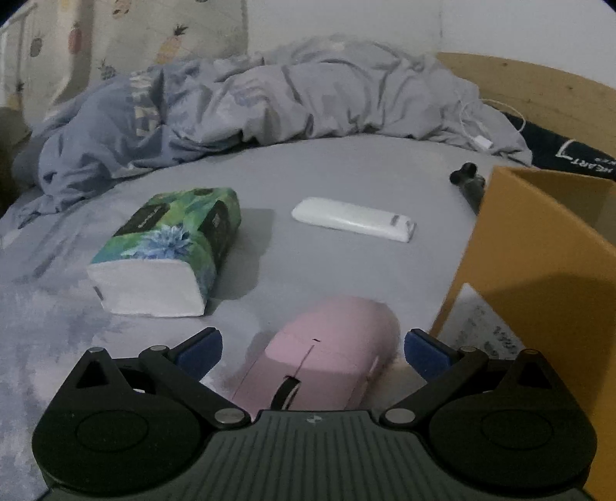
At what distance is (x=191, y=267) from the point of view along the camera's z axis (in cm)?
16.2

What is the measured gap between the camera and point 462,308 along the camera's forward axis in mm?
122

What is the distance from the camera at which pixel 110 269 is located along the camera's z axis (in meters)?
0.158

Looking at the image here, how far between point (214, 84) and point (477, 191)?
0.625 metres

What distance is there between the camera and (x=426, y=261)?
0.772ft

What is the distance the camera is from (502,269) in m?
0.097

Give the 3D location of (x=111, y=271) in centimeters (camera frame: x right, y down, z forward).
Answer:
(-13.9, 0.5, 15.9)

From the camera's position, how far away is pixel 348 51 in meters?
0.730

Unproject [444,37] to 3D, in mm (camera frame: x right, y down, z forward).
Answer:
(665, -1183, 1042)

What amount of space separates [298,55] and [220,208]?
2.786ft

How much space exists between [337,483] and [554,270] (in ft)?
0.302

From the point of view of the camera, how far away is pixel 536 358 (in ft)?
0.240

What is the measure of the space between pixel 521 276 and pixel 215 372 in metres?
0.154

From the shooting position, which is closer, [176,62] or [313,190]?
[313,190]

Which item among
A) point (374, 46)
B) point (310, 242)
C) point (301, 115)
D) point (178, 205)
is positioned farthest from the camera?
point (374, 46)

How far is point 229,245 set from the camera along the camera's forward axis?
24.7 cm

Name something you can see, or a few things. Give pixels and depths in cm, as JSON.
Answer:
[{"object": "grey bedsheet", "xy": [347, 174], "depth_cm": 42.6}, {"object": "soft tissue pack", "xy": [169, 251], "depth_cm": 16.1}, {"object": "flat white oblong bar", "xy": [354, 220], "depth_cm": 27.6}, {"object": "box", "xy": [539, 247], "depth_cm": 7.9}]

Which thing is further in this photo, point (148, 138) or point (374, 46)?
point (374, 46)
